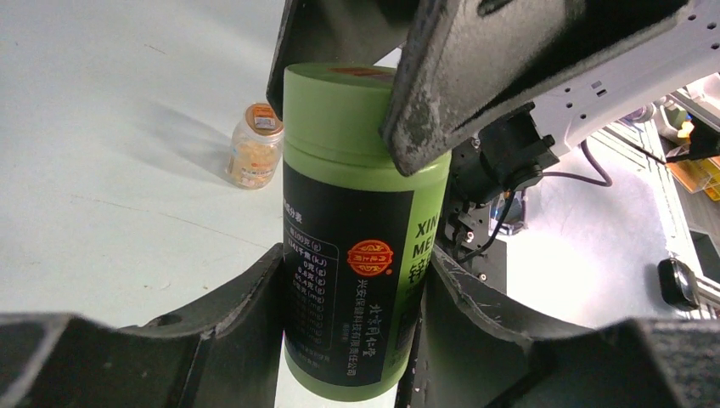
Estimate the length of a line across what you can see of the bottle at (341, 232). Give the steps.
Real span ≈ 4.6 cm
Edges: (283, 232), (435, 232)
Apparent span = 435 - 283 = 152 px
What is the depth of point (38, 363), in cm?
3.3
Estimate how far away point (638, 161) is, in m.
0.811
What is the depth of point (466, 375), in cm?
8.5
